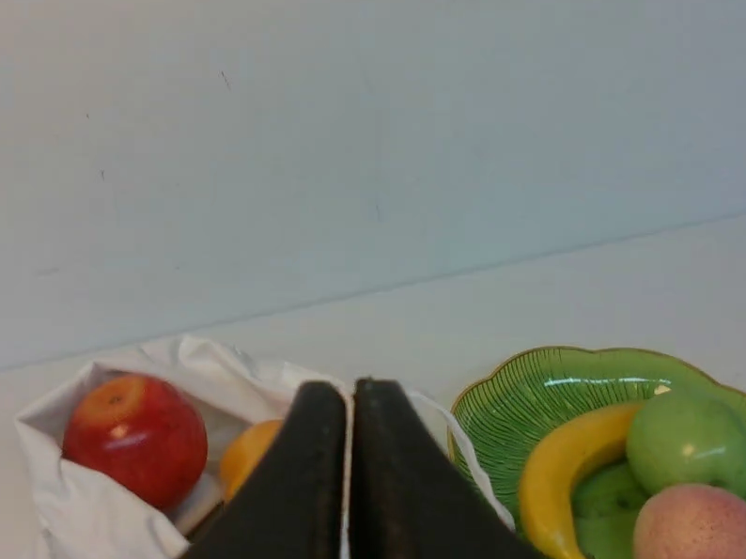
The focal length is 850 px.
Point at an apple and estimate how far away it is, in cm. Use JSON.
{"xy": [135, 438], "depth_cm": 46.2}
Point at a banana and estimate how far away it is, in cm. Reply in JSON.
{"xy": [582, 444], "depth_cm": 57.5}
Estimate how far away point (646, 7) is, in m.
0.76
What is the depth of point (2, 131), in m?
0.62
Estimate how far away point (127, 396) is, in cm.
48.0
